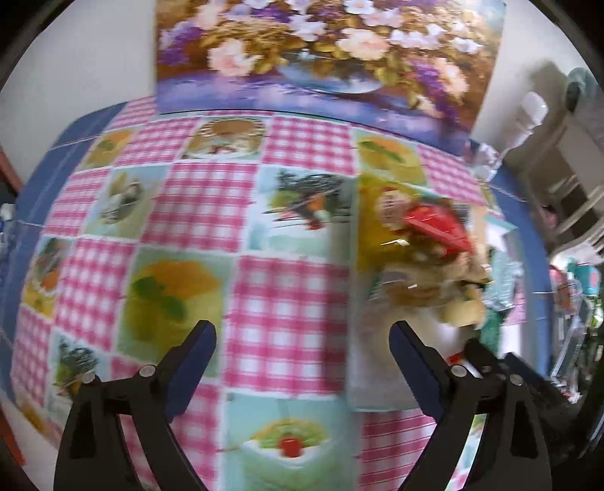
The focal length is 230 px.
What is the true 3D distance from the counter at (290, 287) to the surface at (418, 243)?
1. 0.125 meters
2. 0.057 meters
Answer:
1
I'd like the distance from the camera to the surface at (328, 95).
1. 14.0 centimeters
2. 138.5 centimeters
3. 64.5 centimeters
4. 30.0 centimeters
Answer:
4
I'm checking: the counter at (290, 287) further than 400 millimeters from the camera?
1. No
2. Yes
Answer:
1
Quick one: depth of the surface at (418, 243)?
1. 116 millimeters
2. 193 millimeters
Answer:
2
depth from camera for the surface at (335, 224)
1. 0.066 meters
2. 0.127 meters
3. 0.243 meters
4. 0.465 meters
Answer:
3
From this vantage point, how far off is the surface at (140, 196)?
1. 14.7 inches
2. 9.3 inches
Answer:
2
